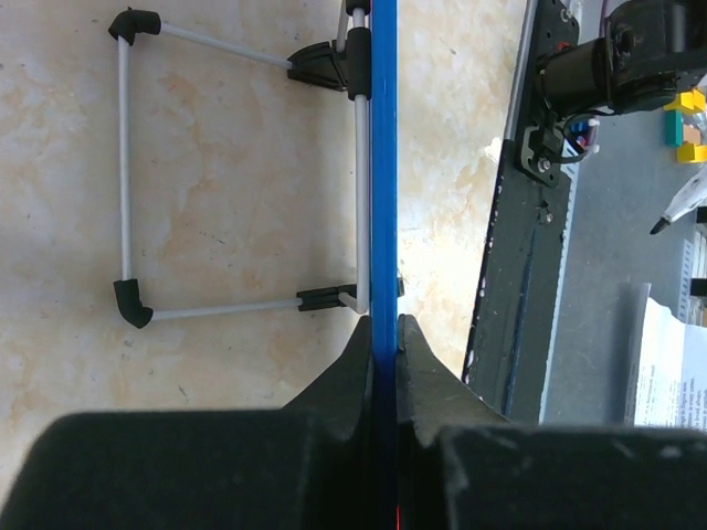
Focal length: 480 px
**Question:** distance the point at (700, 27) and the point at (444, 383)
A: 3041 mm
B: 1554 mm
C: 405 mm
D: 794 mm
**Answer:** C

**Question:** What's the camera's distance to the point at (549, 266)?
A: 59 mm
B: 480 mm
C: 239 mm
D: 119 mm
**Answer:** B

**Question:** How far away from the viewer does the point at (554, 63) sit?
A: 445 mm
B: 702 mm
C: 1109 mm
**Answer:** A

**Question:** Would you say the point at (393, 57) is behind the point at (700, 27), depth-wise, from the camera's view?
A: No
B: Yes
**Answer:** A

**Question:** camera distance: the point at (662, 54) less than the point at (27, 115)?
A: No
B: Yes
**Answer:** A

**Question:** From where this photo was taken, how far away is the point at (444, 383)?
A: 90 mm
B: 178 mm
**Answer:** A

